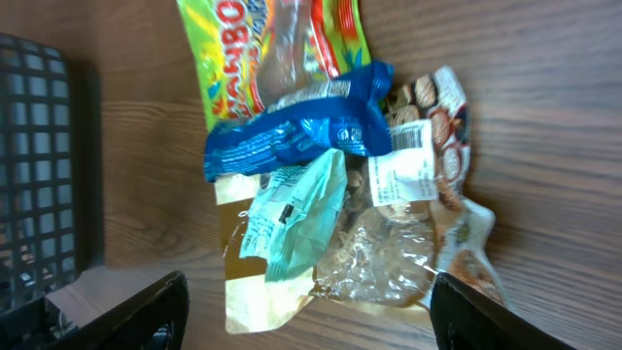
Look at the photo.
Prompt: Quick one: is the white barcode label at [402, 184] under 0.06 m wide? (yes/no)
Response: Yes.

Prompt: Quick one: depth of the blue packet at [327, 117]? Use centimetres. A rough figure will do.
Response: Around 18 cm.

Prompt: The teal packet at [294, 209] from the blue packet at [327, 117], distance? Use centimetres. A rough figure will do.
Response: Around 6 cm.

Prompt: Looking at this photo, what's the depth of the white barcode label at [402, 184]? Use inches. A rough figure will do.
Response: Around 7 in.

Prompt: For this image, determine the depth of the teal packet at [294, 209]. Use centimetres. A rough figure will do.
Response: Around 17 cm.

